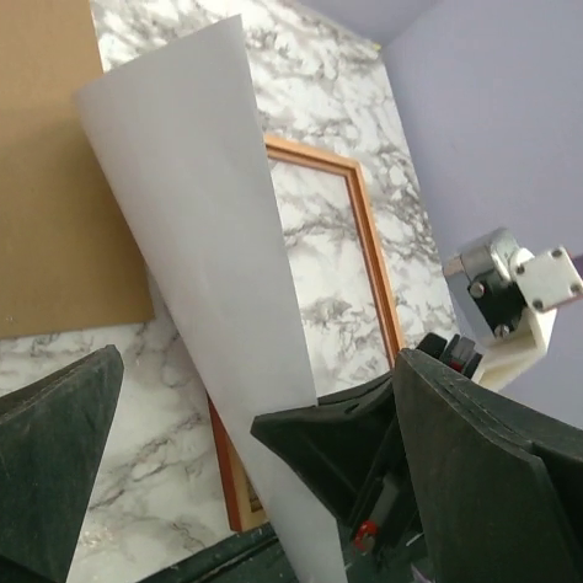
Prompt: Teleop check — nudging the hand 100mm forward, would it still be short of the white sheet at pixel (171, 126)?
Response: Yes

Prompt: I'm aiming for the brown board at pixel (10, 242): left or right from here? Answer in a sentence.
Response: Relative to the gripper, the brown board at pixel (10, 242) is on the left.

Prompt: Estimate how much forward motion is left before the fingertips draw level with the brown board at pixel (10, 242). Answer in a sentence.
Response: Along where the gripper points, the separation between its tips and the brown board at pixel (10, 242) is 198mm.

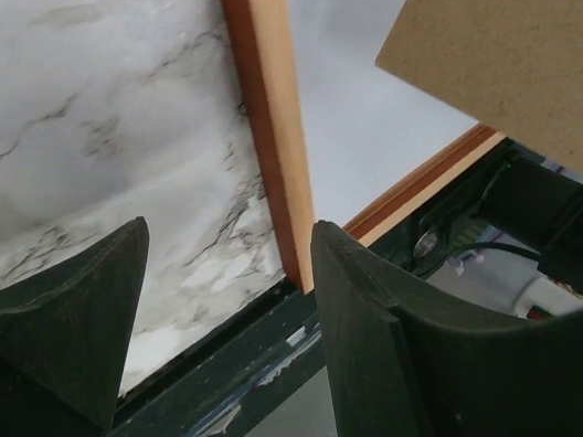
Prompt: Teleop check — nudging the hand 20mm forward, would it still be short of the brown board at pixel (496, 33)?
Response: Yes

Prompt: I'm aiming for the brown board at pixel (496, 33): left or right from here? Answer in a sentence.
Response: Relative to the gripper, the brown board at pixel (496, 33) is on the right.

